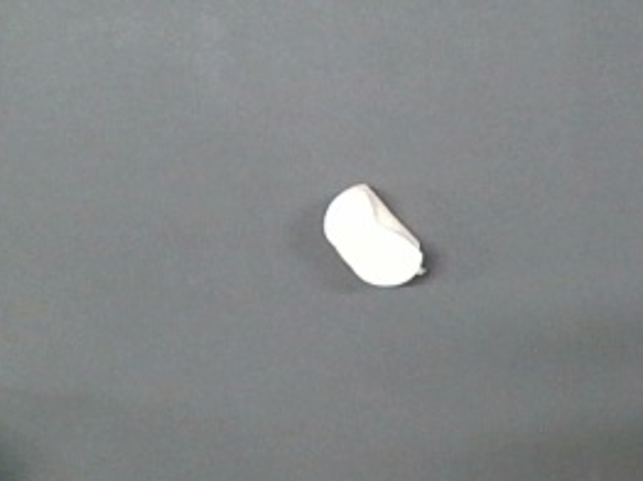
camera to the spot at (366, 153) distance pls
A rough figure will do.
About 0.59 m.
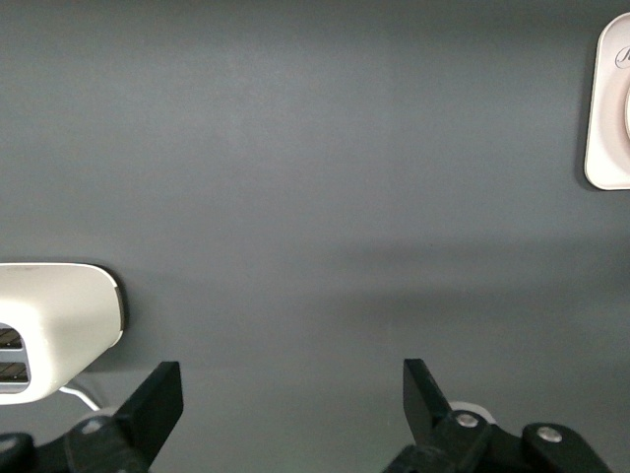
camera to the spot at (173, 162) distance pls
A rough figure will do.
About 0.53 m.
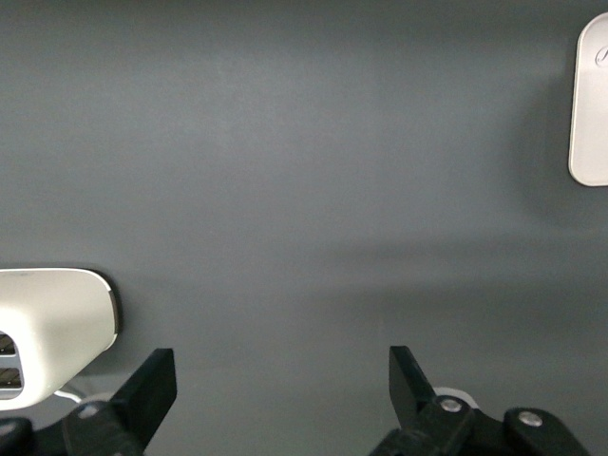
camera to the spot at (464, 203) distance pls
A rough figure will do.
About 0.53 m.
